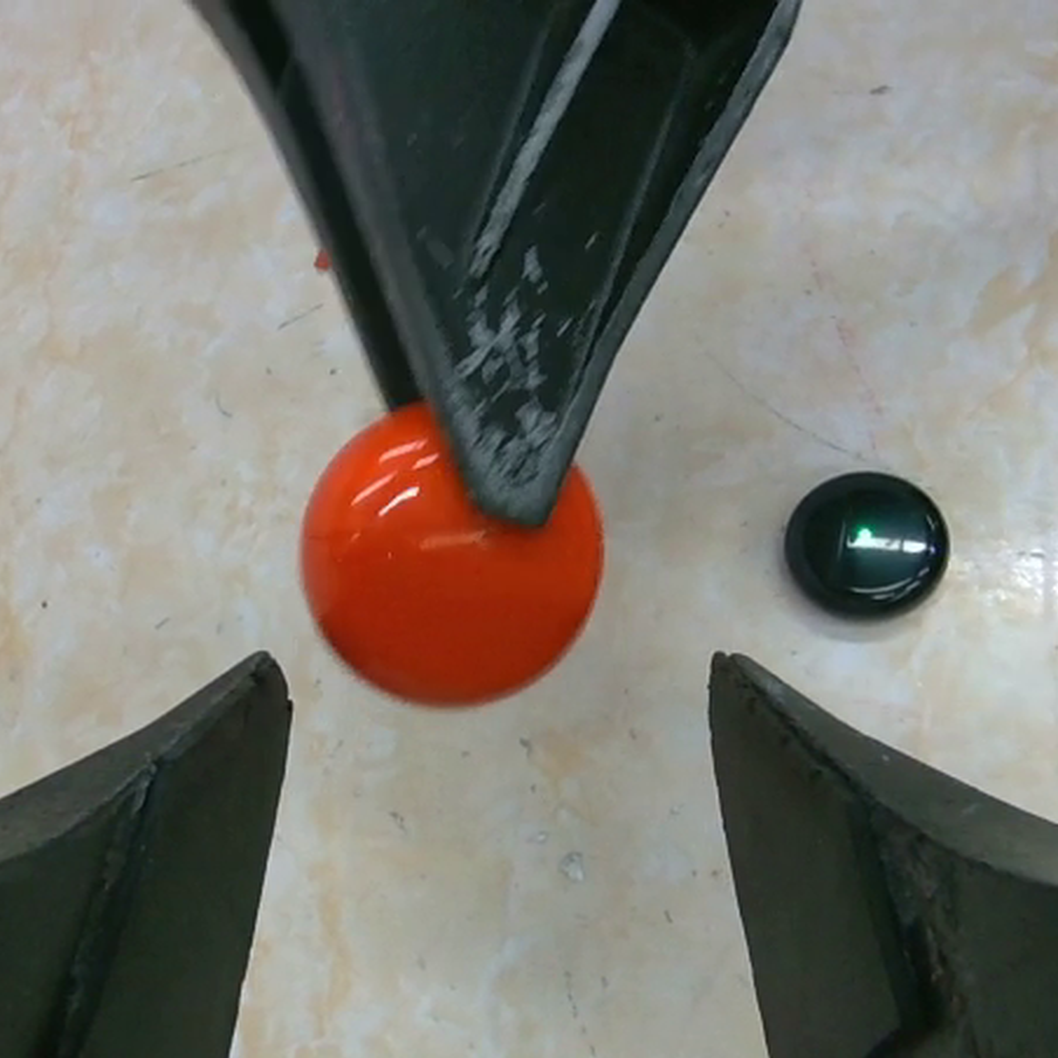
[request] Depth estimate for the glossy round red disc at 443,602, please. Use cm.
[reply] 13 centimetres
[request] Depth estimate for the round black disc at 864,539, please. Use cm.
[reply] 28 centimetres
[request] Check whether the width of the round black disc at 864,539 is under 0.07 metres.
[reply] Yes
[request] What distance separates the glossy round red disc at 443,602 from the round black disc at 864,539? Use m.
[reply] 0.19 metres
